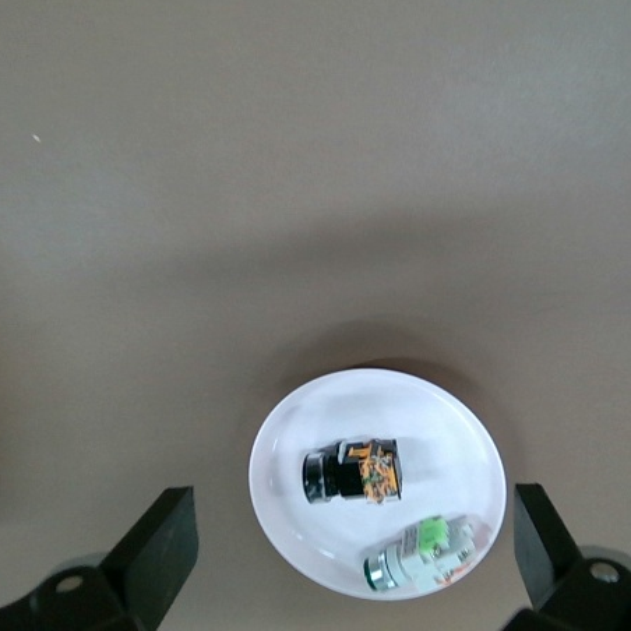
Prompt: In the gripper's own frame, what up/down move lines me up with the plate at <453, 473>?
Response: 94 millimeters down

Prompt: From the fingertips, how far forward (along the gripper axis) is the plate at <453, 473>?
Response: 217 millimeters

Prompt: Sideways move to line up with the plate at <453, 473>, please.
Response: 59 millimeters right

